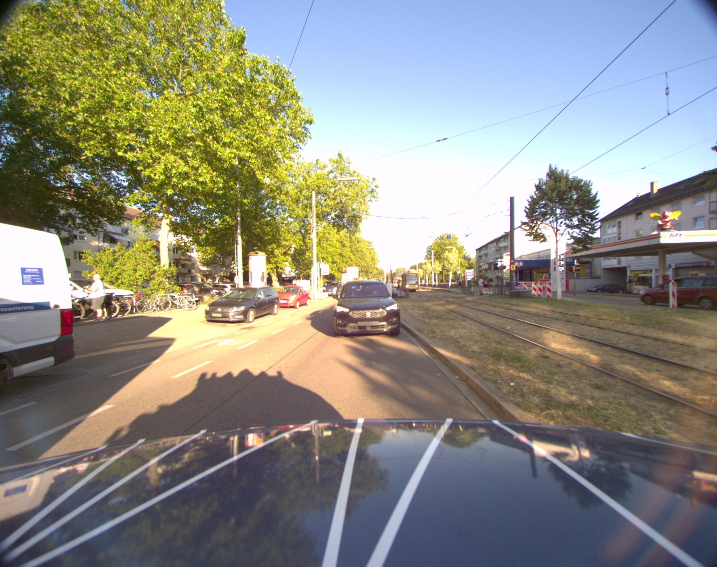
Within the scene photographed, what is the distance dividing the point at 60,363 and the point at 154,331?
525 centimetres

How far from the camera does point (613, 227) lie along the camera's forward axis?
137ft

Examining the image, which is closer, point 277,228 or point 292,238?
point 292,238

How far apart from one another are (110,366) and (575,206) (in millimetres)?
20741

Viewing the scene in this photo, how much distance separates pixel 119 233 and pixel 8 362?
48956 millimetres

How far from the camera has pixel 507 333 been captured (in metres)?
7.80

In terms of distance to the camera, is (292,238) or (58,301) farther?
(292,238)

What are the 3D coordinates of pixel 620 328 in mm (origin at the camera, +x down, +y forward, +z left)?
(1421, 8248, -8378)

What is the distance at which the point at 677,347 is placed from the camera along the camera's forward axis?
230 inches

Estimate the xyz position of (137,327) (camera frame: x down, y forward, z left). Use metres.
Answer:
(1.61, 9.63, 8.05)

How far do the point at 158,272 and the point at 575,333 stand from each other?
18.7 m

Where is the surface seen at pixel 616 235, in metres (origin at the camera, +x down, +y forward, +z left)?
(-7.54, 41.04, -40.83)

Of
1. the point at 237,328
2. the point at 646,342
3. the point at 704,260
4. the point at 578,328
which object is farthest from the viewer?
the point at 704,260

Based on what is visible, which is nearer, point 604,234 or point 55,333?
point 55,333

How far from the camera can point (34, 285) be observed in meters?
4.06

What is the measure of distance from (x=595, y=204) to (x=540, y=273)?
5666 cm

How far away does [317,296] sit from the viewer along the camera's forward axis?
2863cm

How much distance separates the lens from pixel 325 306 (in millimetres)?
19148

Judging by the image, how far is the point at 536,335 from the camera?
7.54 metres

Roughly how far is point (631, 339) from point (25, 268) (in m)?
12.3

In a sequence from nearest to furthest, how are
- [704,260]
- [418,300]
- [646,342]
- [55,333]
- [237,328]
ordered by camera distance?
[55,333], [646,342], [237,328], [418,300], [704,260]

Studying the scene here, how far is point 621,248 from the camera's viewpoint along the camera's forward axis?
24561 mm

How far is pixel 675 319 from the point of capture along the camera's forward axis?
8.89 meters
